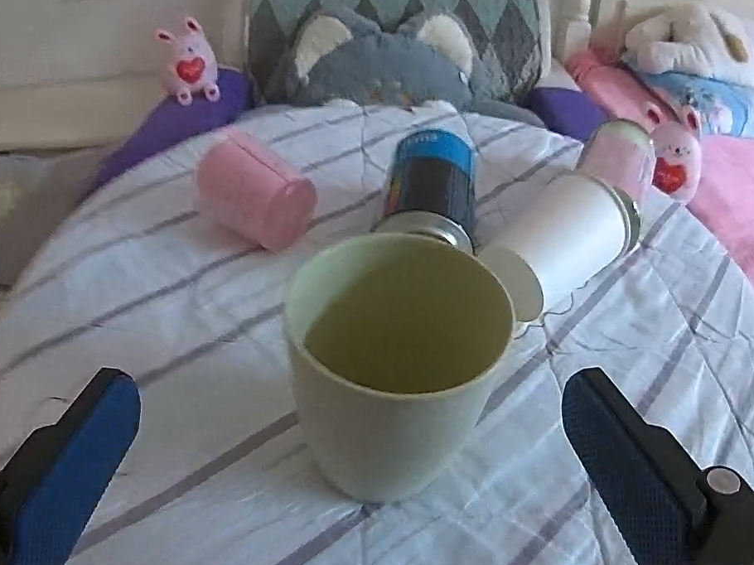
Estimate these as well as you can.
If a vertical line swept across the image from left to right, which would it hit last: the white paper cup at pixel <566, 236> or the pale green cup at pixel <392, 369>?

the white paper cup

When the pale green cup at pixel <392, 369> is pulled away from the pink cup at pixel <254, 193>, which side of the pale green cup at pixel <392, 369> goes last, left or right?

left

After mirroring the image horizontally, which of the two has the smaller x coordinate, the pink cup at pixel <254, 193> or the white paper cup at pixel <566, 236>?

the white paper cup

